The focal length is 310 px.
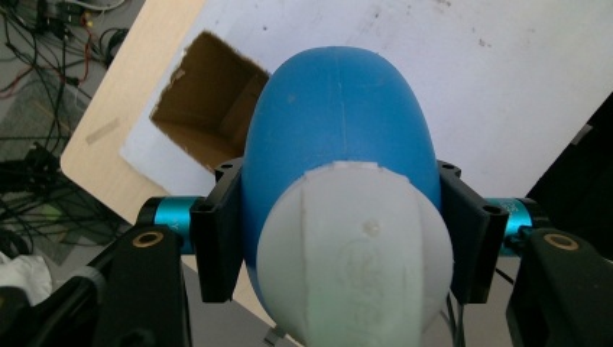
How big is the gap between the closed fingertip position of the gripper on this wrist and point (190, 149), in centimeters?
21.0

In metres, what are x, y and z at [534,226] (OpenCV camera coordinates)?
(0.059, 0.014, 0.081)

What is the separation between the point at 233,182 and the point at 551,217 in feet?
1.892

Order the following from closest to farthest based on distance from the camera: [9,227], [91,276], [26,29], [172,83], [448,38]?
[91,276], [172,83], [448,38], [26,29], [9,227]

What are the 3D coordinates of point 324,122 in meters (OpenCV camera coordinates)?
(0.005, -0.013, 0.082)

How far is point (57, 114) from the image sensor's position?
1262 millimetres

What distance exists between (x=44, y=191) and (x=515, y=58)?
1623mm

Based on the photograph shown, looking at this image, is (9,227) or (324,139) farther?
(9,227)

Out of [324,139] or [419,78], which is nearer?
[324,139]

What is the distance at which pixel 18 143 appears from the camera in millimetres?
1294

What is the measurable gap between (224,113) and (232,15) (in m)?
0.136

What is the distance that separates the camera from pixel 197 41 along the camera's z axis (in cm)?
27.5

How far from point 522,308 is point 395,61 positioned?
389 millimetres

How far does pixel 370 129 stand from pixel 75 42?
5.048 ft

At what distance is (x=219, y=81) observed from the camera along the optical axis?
364mm

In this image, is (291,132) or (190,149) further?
(190,149)

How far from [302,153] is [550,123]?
446mm

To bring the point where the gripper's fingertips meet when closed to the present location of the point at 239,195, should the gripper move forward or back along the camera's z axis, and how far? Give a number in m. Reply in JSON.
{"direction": "back", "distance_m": 0.021}

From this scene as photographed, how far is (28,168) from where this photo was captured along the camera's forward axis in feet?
4.207

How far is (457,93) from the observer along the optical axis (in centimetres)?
40.4

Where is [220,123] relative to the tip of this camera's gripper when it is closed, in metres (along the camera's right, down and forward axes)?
(-0.131, -0.078, 0.329)

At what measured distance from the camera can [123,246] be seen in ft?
0.218

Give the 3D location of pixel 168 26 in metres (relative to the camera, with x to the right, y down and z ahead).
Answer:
(-0.205, -0.218, 0.462)

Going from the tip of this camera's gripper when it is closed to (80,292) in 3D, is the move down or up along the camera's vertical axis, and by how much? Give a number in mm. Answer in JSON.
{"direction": "down", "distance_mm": 17}

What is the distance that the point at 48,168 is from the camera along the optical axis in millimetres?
1278

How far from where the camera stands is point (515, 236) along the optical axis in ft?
0.263

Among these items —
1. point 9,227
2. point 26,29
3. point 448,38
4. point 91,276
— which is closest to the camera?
point 91,276
